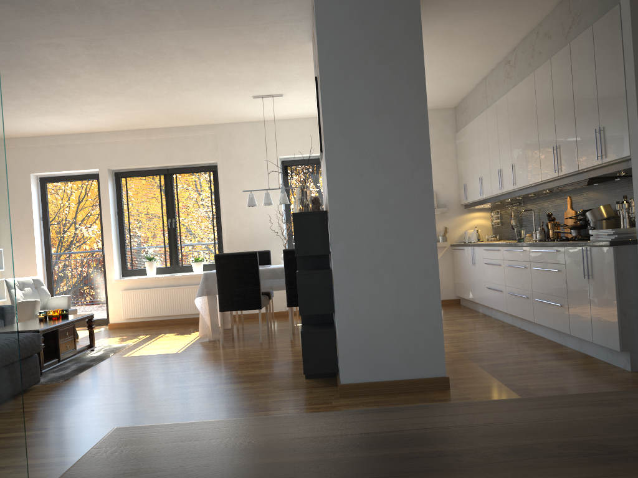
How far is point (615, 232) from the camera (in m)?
3.812
